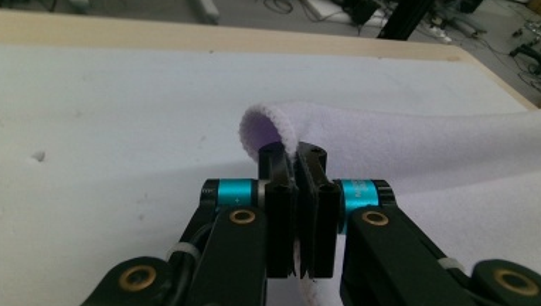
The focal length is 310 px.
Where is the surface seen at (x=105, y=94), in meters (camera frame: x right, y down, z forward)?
(-0.102, -0.036, 0.185)

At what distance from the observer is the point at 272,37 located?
32.8 centimetres

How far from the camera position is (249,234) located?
0.065 meters

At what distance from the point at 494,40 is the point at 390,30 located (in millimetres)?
2604

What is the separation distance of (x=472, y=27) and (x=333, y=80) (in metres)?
3.441

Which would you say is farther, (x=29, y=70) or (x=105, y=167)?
(x=29, y=70)

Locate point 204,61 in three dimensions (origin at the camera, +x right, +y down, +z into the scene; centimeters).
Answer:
(-5.2, -7.2, 24.0)

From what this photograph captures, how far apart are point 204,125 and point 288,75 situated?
0.102 metres

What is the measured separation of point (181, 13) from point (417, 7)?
1054mm

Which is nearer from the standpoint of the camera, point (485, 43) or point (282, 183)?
point (282, 183)

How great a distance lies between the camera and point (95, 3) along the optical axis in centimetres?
132.2

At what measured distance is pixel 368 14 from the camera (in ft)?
6.810

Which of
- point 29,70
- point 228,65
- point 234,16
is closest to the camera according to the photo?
point 29,70

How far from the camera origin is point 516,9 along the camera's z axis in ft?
13.608

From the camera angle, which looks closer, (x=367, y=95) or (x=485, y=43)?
(x=367, y=95)

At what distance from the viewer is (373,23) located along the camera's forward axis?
222.7 centimetres

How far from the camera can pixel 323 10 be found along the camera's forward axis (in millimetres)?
2047

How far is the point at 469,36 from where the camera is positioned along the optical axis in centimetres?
287.1

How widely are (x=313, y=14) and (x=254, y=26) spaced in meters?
0.559

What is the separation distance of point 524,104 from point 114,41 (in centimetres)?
51.2

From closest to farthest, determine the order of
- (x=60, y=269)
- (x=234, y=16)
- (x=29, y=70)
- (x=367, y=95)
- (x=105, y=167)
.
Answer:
(x=60, y=269) → (x=105, y=167) → (x=29, y=70) → (x=367, y=95) → (x=234, y=16)

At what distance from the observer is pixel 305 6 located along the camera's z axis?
2080 mm

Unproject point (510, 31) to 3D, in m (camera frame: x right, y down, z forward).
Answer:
(2.665, -1.347, 3.500)
